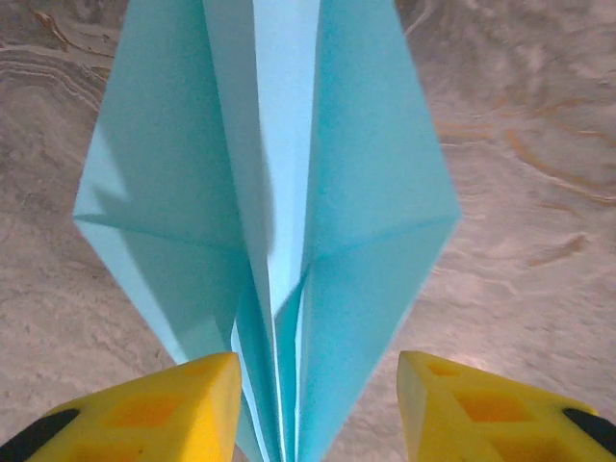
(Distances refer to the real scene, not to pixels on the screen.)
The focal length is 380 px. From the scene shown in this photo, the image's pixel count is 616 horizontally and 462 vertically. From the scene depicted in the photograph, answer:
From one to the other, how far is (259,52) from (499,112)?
9.4 centimetres

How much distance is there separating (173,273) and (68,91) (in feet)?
0.25

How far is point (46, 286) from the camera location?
0.449 feet

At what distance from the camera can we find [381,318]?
11.8 cm

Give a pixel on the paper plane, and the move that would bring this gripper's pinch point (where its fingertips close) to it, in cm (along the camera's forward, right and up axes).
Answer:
(269, 192), offset (0.5, -1.2, 4.5)

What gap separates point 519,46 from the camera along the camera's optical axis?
13.4 cm

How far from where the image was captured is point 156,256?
11.1 centimetres

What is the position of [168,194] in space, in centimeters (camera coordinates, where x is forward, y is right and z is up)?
(10.9, -4.2, 1.1)

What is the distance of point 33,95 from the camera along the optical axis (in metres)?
0.13

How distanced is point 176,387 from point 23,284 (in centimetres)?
10.2

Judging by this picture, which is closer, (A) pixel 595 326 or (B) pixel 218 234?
(B) pixel 218 234

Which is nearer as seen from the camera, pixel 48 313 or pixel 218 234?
pixel 218 234

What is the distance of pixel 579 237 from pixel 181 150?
146 millimetres

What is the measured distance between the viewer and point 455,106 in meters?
0.14

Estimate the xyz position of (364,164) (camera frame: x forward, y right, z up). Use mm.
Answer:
(114, 16, 20)

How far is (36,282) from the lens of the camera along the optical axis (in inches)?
5.37

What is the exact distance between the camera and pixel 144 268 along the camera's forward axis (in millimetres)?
110
